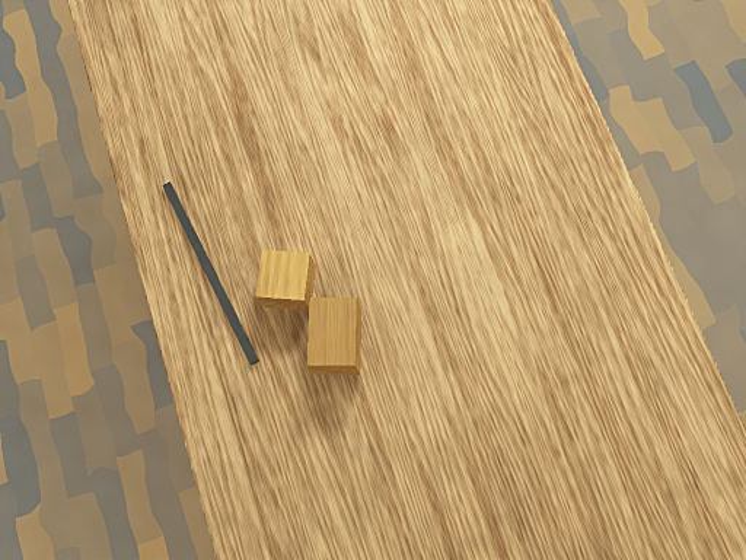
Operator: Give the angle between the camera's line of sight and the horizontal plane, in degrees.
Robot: 75
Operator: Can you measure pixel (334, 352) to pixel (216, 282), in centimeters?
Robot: 18.3
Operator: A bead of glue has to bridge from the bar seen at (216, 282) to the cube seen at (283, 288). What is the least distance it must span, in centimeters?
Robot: 3.3
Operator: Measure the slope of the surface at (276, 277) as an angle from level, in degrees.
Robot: 0
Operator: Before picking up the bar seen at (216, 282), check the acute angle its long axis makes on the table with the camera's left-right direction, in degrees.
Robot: 62
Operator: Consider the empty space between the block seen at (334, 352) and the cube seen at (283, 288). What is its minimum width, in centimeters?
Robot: 0.7
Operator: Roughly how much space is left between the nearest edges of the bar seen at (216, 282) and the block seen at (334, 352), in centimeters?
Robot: 6.4
